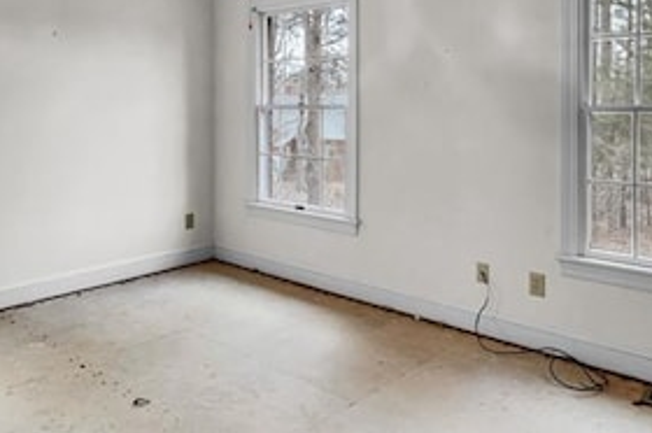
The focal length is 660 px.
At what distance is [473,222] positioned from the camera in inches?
159

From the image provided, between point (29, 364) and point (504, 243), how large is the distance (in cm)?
264

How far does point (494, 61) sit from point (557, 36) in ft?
1.22

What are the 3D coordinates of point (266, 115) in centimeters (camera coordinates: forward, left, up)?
(511, 48, 81)

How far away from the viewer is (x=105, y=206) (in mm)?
4733

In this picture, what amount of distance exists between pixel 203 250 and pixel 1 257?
172 cm

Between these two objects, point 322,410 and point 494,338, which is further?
point 494,338

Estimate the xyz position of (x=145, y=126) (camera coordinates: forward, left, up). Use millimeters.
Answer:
(4906, 1390, 692)

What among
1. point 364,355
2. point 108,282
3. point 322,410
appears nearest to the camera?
point 322,410

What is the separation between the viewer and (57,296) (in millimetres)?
4483

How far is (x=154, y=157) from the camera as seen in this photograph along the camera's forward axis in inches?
197

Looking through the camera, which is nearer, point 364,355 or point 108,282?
point 364,355

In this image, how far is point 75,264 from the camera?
4.60m

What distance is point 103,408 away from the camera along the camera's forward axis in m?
3.00

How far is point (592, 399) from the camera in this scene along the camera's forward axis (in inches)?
131

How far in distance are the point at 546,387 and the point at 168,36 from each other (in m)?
3.48

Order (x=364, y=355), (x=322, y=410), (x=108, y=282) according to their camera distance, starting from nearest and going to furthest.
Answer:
1. (x=322, y=410)
2. (x=364, y=355)
3. (x=108, y=282)

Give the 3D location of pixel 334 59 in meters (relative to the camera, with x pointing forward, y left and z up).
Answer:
(4.63, -0.05, 1.13)

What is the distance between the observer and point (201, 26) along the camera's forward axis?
516 cm

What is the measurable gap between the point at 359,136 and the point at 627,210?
5.41ft

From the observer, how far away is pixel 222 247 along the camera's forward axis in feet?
18.0

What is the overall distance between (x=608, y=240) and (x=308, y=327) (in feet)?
5.62
